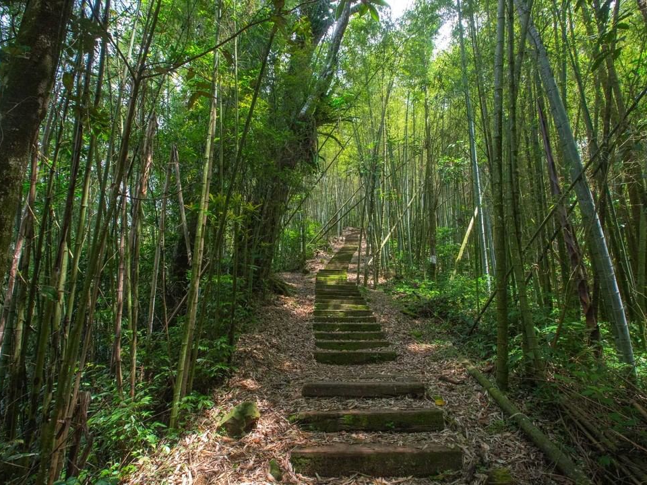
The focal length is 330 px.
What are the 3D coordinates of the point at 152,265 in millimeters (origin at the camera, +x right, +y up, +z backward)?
(-2134, -285, -4203)

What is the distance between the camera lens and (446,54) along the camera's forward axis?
5.44 meters

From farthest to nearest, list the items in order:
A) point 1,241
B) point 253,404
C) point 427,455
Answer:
point 253,404 → point 427,455 → point 1,241

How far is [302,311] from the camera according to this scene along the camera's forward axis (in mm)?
5423

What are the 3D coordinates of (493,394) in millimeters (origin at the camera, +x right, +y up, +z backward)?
(1318, -1175, -2485)

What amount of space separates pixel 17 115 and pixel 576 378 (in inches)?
124

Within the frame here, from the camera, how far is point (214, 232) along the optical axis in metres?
3.37

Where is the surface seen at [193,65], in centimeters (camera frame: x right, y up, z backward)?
(-108, 148, -279)

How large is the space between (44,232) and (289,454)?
5.90ft

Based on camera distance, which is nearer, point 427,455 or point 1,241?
point 1,241

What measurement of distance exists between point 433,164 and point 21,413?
8236 mm

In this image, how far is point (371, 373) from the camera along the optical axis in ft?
11.2

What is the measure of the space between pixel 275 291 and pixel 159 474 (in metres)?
4.05

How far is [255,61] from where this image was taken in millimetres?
4370

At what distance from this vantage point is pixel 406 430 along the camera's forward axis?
2.29m

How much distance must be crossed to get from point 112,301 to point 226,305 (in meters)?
1.37

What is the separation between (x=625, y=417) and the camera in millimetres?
1746

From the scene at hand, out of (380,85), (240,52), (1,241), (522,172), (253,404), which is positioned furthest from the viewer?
(380,85)

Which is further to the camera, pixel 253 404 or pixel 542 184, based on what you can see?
pixel 542 184

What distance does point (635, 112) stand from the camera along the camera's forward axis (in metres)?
2.85

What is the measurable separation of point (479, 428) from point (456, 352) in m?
1.37

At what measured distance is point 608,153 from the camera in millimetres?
2202
